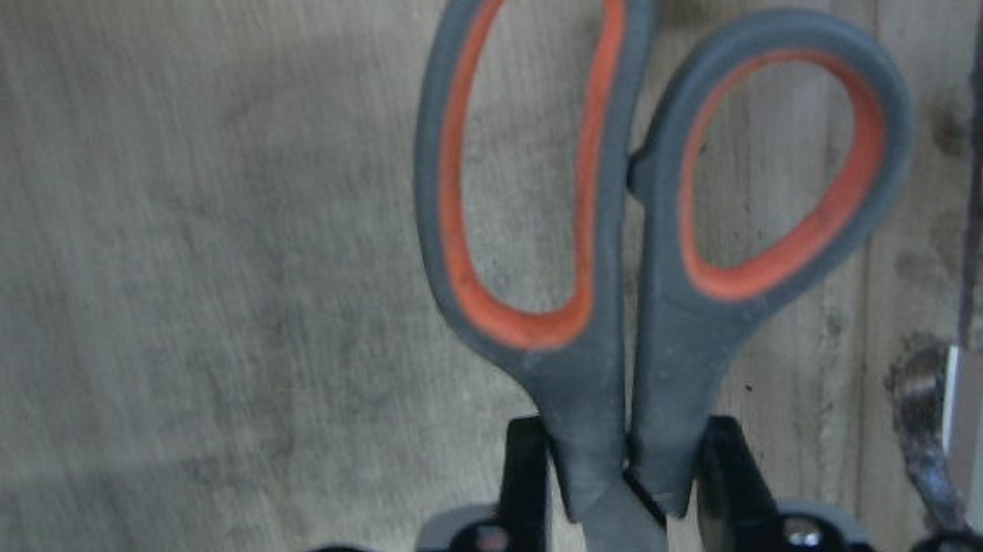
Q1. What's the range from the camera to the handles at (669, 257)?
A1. 134 millimetres.

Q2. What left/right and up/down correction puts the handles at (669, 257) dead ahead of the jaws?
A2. The move is 6 millimetres right and 46 millimetres up.

